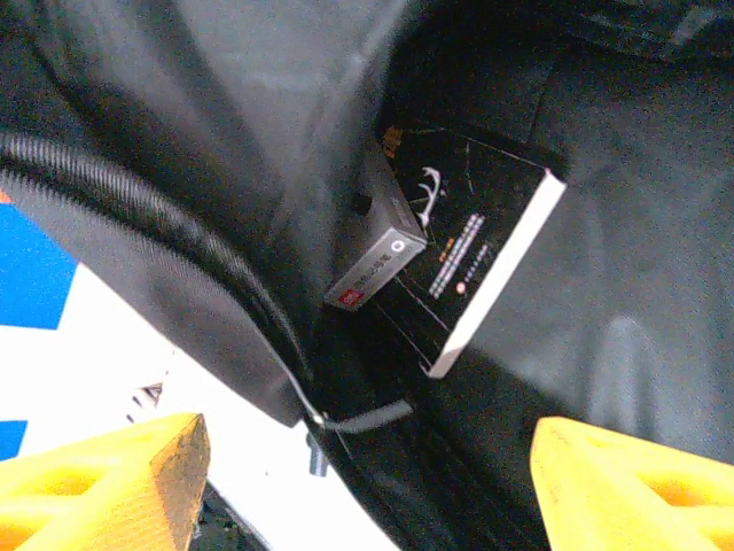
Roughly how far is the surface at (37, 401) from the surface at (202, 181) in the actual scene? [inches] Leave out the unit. 23.1
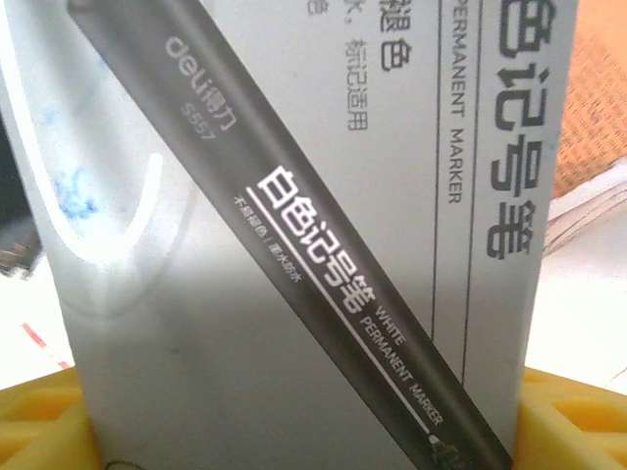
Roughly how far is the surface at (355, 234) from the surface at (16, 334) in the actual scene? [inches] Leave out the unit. 10.4
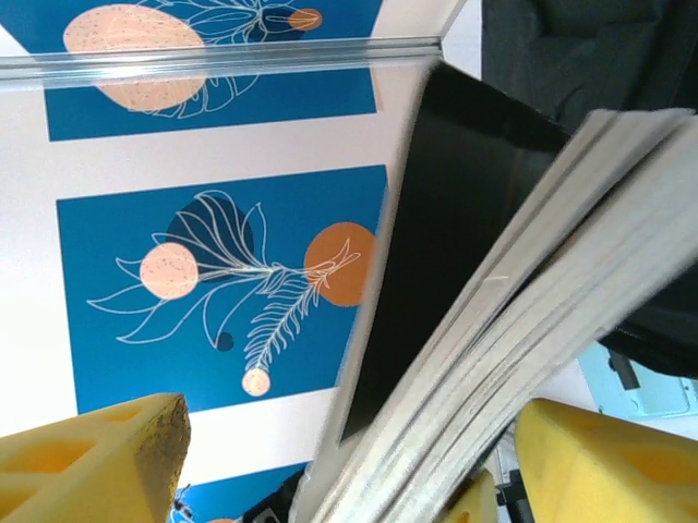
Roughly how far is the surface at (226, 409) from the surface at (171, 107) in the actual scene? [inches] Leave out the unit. 22.5
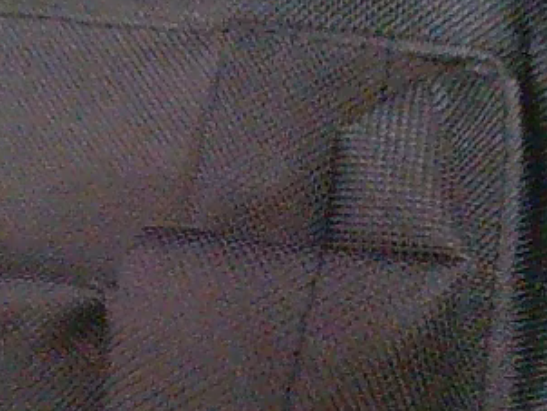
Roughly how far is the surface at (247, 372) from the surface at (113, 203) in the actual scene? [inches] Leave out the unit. 1.4
